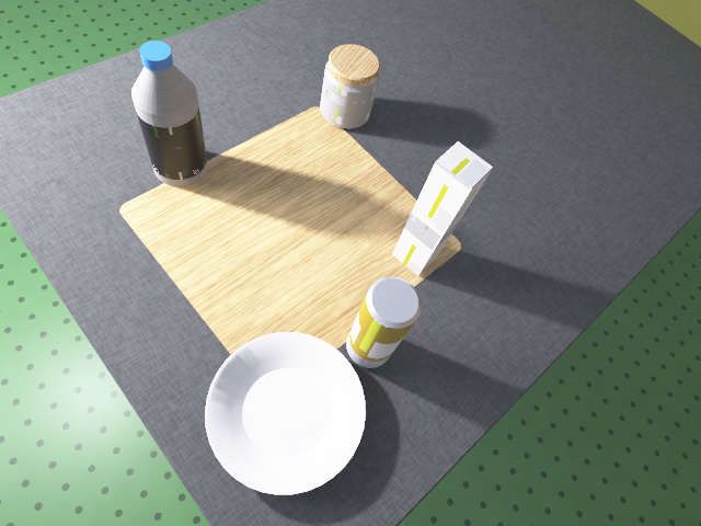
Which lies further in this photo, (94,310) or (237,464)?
(94,310)

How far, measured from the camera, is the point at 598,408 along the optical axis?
137.3cm

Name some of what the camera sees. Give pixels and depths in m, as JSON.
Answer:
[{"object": "bottle", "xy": [169, 117], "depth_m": 0.533}, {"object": "plate", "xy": [285, 413], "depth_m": 0.521}, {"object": "box", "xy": [440, 206], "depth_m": 0.516}, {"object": "can", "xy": [382, 321], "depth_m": 0.449}]

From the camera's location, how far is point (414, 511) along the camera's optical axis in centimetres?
117.4

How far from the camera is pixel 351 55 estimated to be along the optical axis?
0.67 metres

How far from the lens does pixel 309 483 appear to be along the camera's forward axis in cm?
47.7

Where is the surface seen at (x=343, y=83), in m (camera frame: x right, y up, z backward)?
(-0.010, 0.240, -0.660)

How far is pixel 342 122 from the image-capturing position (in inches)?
28.13

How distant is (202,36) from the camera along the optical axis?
77.8 centimetres

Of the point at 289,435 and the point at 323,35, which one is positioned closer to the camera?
the point at 289,435

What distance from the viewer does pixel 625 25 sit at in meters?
0.98

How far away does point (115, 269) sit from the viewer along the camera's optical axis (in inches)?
22.52

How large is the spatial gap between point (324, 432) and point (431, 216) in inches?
10.11

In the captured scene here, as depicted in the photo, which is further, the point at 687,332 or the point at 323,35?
the point at 687,332

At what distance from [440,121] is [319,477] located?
1.800ft

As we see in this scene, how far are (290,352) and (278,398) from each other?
0.166ft

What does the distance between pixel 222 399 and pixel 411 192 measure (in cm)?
37.5

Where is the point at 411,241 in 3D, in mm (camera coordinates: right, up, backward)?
(73, 26, -592)
